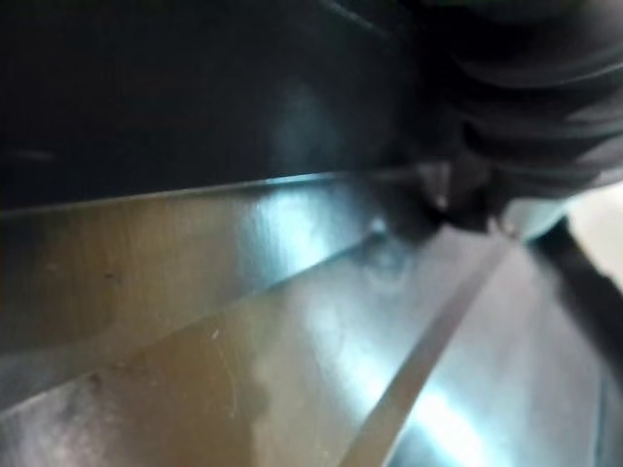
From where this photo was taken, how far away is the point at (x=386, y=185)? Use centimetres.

8.1 cm

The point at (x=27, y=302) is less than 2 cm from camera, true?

no

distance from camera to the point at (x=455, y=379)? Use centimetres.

7.8 cm

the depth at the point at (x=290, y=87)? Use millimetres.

57 mm

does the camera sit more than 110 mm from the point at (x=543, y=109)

no

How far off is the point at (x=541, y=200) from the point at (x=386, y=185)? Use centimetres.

4.3 cm

